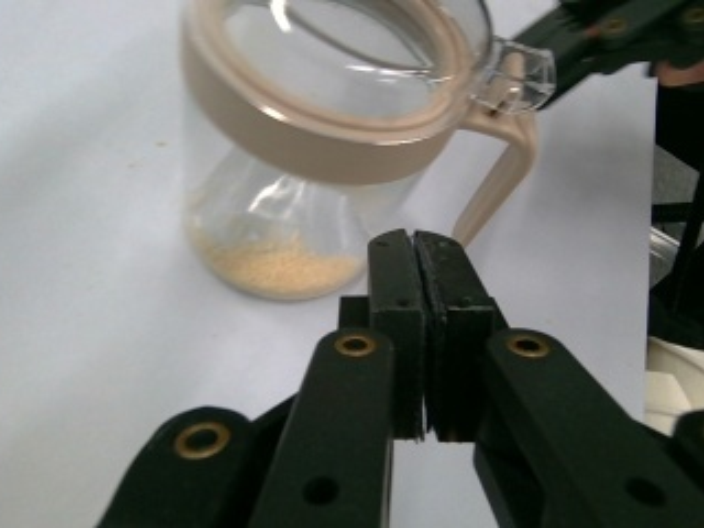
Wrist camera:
The point at <603, 421> further away than the point at <559, 243>?
Answer: nope
How distant is the point at <144, 432> from the point at <650, 56>? Tell me briefly.
Answer: Around 205 millimeters, point to point.
What's the distance to the point at <234, 449> from the camera position? Answer in a sentence.
Answer: The point at <234, 449> sits about 57 millimeters away.
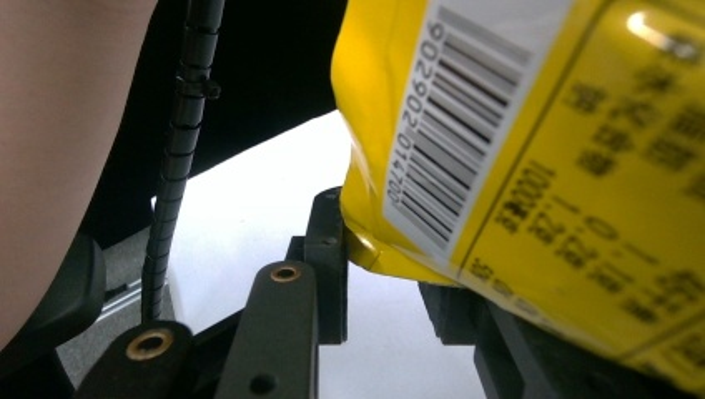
The point at <69, 278> further away than the point at <459, 120>?
Answer: yep
How distant is the point at <44, 311> from the point at <127, 253>? Tell me briefly.
Answer: Around 1179 millimeters, point to point.
What's the distance to the point at <44, 311> from the camera position? Answer in a sentence.
Answer: The point at <44, 311> sits about 199 millimeters away.
